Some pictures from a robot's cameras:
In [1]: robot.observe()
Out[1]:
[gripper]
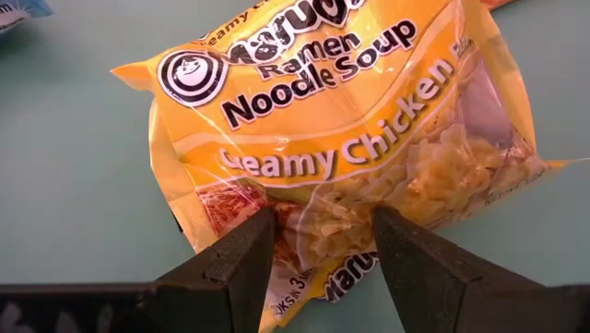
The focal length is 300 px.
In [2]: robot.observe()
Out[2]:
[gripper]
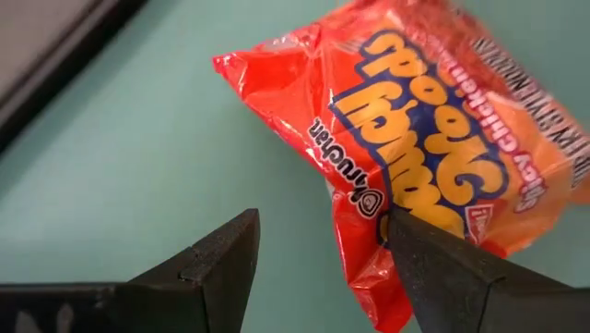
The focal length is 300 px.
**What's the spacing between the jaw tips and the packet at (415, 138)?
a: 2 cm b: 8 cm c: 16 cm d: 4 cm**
d: 4 cm

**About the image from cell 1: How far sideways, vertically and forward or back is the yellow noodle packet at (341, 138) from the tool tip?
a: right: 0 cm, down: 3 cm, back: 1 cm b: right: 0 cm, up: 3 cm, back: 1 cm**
b: right: 0 cm, up: 3 cm, back: 1 cm

